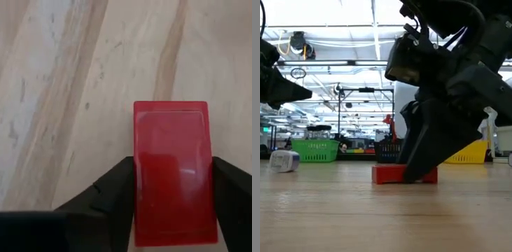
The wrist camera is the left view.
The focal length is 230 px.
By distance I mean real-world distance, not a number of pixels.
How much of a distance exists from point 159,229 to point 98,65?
0.089 metres

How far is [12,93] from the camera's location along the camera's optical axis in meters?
0.128

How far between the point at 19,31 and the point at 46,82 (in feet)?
0.124

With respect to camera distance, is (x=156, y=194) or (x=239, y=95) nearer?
(x=156, y=194)

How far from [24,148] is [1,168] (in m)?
0.014

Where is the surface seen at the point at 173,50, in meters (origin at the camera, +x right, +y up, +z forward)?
(0.027, 0.043, 0.127)

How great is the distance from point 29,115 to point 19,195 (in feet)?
0.132

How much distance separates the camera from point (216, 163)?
0.092 meters

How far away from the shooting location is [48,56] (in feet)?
0.432

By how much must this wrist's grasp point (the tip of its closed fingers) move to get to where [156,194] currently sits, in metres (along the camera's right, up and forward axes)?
(-0.009, -0.009, -0.016)

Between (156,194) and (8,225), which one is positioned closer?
(8,225)

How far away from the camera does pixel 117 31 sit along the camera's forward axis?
0.434ft

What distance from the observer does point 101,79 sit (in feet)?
0.412

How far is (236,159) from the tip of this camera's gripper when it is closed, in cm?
3.4

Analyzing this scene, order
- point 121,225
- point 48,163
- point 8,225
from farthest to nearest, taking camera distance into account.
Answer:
1. point 48,163
2. point 121,225
3. point 8,225

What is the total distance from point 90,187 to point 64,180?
4.4cm

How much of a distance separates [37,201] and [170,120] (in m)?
0.074

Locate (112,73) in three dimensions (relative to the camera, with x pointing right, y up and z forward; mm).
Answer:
(-7, 29, 126)

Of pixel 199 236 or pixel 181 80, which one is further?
pixel 181 80

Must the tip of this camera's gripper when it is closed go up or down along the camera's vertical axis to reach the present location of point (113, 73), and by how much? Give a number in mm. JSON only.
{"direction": "up", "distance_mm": 48}

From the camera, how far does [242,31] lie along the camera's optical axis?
0.127 meters

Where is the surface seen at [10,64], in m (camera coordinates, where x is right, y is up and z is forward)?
(-0.064, 0.034, 0.132)

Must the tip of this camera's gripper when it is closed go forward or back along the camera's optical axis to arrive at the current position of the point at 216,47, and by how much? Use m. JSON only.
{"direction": "forward", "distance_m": 0.018}

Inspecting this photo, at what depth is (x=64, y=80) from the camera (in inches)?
5.01

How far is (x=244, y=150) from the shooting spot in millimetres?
110

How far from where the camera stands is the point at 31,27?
137 millimetres

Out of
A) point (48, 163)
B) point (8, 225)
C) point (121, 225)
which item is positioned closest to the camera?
point (8, 225)
